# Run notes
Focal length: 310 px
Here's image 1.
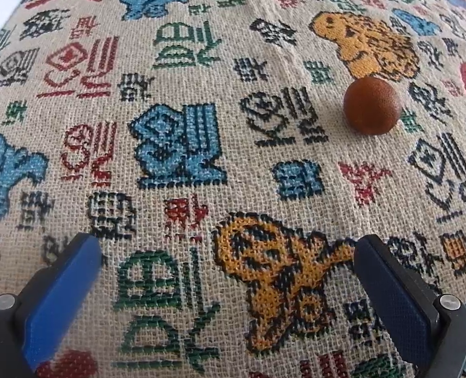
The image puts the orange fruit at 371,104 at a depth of 5.4 inches.
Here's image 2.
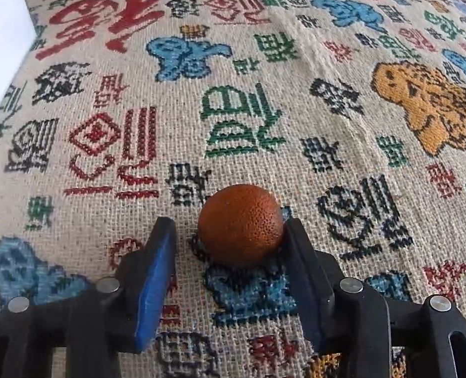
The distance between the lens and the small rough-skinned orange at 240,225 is 4.2 inches.
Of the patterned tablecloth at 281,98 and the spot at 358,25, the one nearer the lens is the patterned tablecloth at 281,98.
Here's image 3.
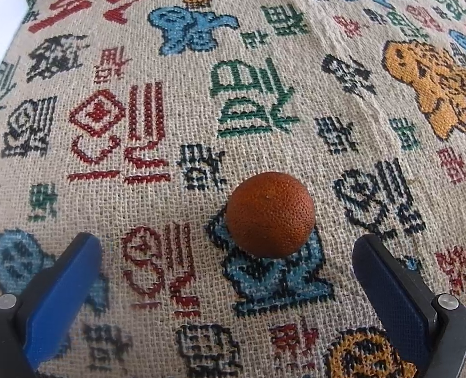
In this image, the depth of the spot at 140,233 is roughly 4.8 inches.
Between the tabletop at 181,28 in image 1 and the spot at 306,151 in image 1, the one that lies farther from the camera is the tabletop at 181,28 in image 1.
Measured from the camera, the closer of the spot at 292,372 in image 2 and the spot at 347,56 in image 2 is the spot at 292,372 in image 2.
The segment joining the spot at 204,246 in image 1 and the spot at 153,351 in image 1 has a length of 1.8 inches.
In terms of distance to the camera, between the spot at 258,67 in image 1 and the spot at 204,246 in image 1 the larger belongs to the spot at 258,67 in image 1.
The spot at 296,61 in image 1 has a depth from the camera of 7.0 inches.
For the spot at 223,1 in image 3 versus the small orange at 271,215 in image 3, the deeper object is the spot at 223,1 in image 3.
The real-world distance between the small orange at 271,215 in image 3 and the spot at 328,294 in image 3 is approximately 1.7 inches.
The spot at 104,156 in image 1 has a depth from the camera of 5.4 inches.
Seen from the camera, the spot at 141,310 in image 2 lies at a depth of 3.0 inches.
